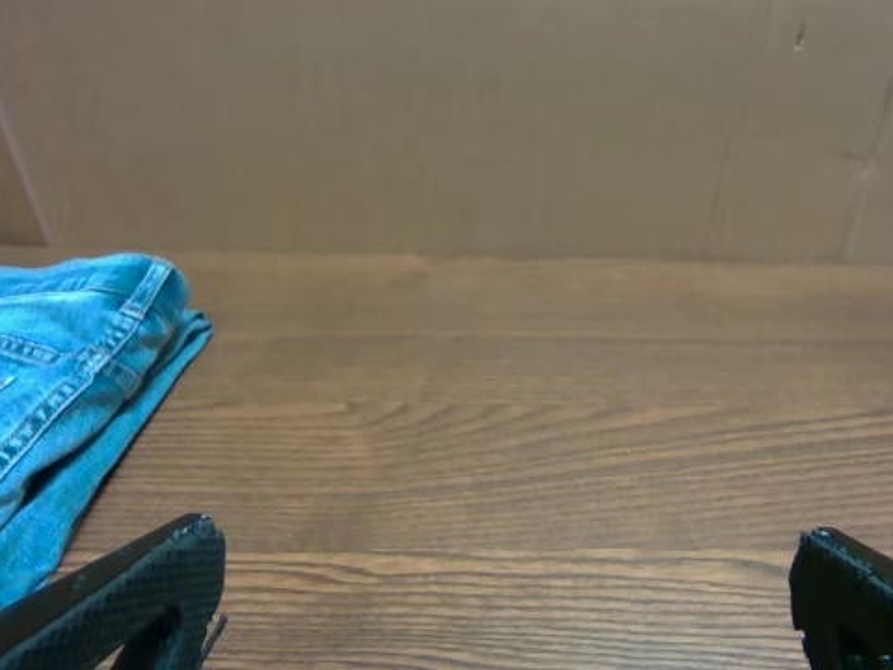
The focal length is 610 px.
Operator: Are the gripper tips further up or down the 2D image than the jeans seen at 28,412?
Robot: Down.
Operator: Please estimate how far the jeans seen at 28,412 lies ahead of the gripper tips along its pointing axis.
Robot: 182 millimeters.
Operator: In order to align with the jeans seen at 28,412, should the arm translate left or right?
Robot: Left.
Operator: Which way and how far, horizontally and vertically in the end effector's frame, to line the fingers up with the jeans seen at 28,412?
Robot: Left 244 millimeters, down 95 millimeters.
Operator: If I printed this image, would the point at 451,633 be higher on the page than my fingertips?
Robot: No.
